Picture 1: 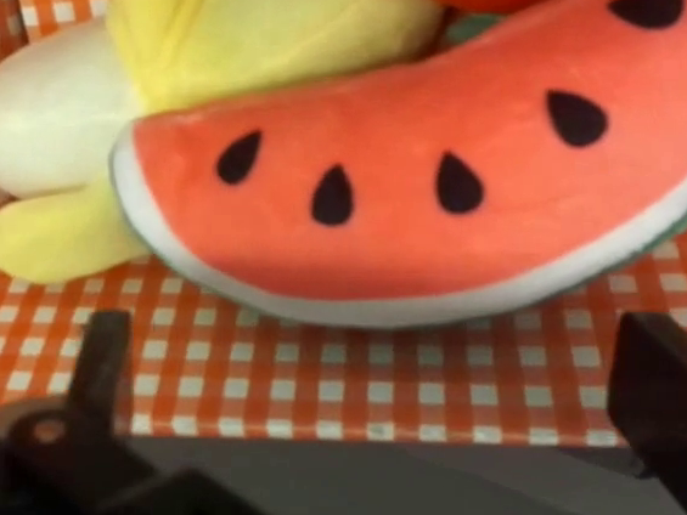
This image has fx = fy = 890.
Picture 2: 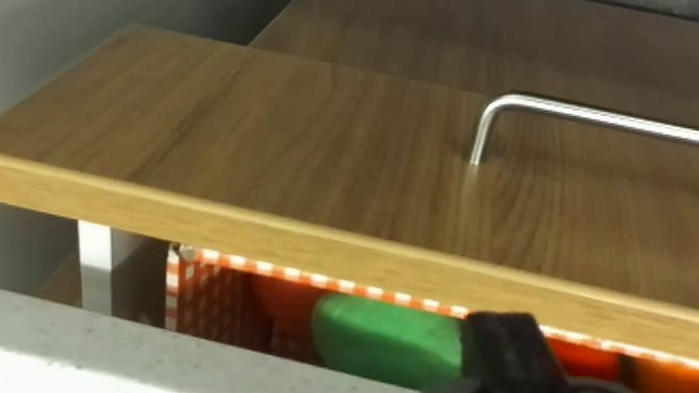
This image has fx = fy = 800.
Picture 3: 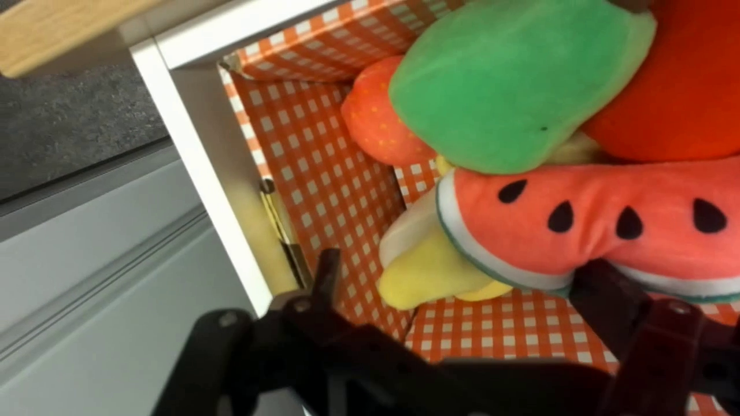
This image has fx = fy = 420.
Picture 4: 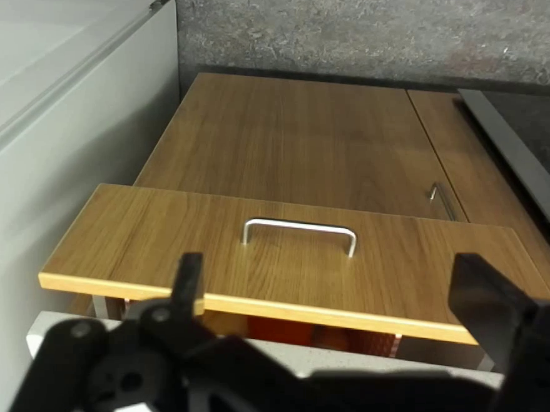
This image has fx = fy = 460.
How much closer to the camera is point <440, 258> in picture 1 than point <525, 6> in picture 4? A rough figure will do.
85cm.
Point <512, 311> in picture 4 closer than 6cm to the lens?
No.
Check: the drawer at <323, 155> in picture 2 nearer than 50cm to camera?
Yes.
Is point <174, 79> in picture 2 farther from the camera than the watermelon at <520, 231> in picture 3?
Yes.
